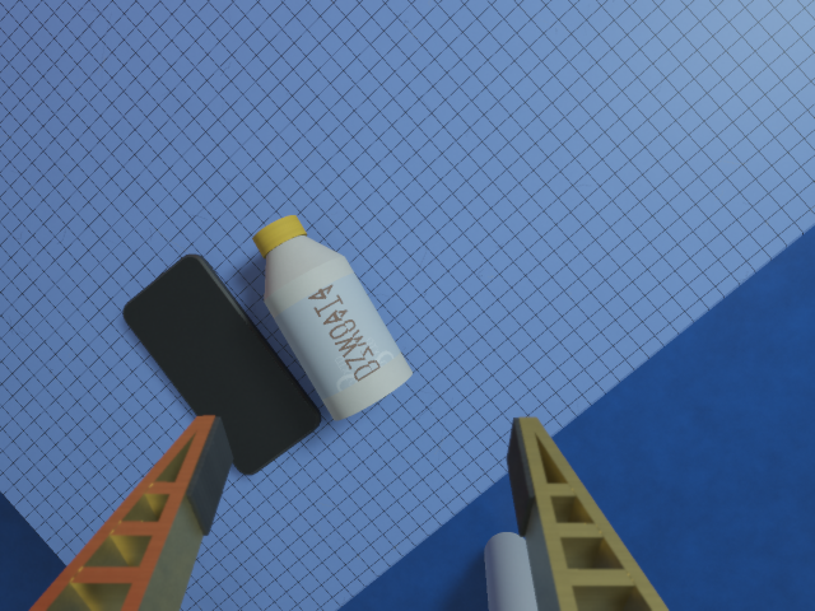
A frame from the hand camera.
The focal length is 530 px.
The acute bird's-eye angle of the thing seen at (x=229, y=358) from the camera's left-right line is 53 degrees.
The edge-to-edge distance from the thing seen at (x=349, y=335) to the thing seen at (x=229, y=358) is 2.2 centimeters.
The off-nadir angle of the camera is 7 degrees.
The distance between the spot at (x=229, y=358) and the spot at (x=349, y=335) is 10.3 centimeters.
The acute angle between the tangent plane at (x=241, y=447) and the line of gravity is 90 degrees.
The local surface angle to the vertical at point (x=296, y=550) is 90 degrees.
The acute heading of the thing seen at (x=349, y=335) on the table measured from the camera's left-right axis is 60 degrees.
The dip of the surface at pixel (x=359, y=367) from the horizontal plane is 18 degrees.
